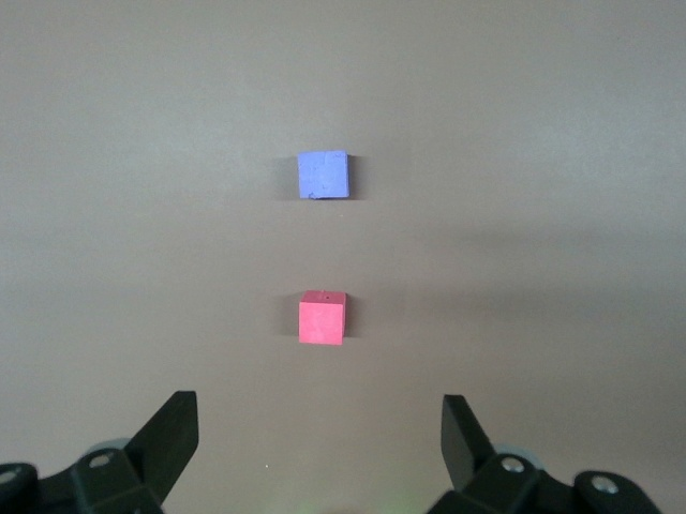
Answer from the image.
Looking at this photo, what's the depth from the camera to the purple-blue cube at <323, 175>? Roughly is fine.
53 cm.
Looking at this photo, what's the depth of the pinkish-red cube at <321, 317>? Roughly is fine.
57 cm.
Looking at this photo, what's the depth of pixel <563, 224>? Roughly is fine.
58 cm.
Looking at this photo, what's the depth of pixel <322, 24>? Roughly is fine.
55 cm.
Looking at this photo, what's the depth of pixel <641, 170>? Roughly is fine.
56 cm.
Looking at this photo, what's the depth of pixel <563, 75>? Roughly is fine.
55 cm.
